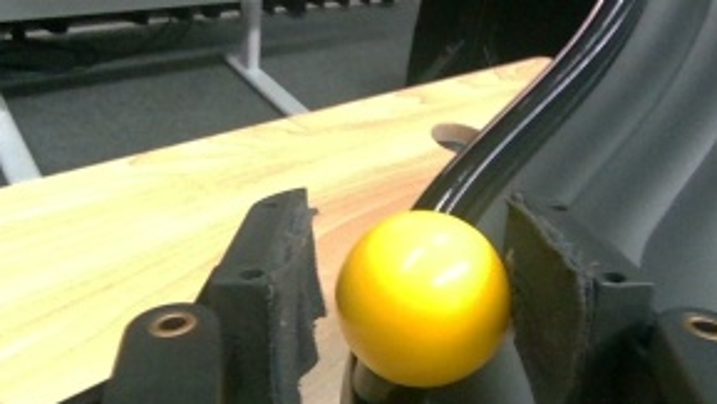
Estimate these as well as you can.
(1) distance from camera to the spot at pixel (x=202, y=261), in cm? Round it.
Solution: About 28 centimetres
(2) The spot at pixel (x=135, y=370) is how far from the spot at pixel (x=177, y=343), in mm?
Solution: About 6 millimetres
